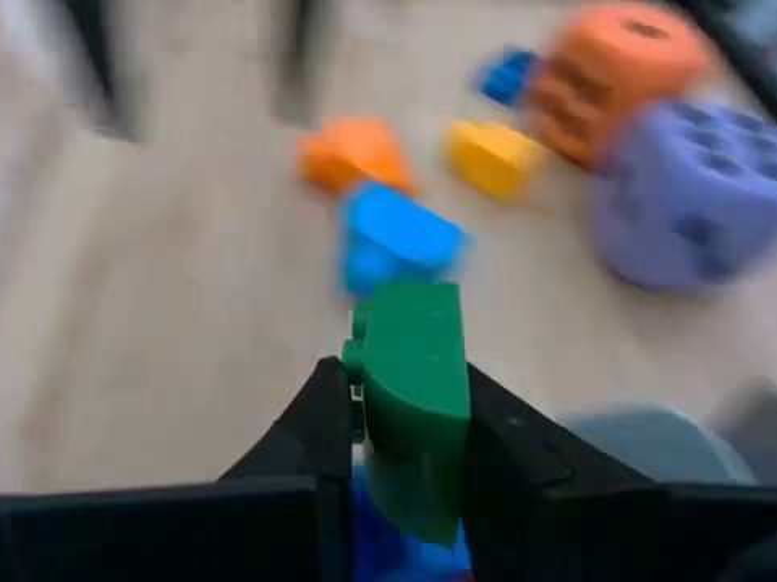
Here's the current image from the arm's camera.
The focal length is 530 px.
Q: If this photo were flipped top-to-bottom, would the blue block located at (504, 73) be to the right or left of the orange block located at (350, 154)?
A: right
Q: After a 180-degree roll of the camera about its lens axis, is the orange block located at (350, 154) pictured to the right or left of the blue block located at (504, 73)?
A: right
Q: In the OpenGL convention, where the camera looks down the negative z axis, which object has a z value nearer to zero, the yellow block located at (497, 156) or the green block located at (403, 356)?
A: the green block
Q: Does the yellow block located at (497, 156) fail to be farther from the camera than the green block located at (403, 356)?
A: no
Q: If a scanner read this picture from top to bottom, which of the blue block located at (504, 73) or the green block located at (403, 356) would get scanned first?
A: the blue block
